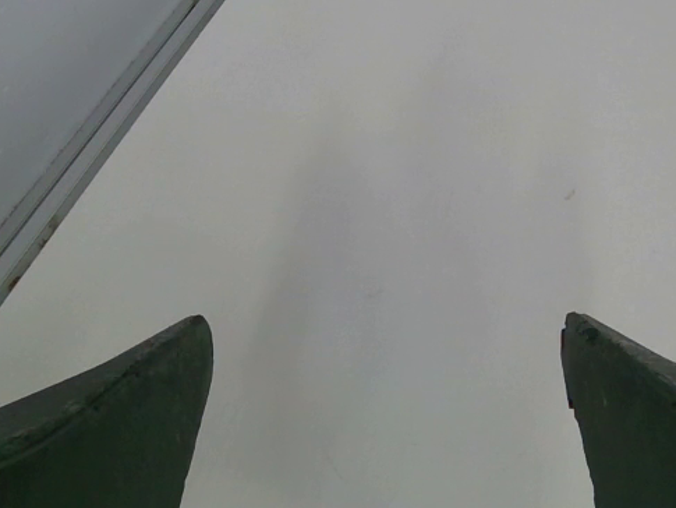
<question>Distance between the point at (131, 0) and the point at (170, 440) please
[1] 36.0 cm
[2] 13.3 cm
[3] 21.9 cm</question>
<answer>1</answer>
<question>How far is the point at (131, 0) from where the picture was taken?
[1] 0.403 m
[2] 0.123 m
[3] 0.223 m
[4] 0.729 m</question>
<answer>1</answer>
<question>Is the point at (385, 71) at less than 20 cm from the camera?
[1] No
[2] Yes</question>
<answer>1</answer>
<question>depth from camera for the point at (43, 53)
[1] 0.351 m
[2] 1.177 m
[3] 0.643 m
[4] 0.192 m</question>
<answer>1</answer>
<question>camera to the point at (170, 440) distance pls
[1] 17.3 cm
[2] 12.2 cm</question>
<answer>2</answer>
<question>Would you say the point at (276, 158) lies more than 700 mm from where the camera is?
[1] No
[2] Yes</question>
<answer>1</answer>
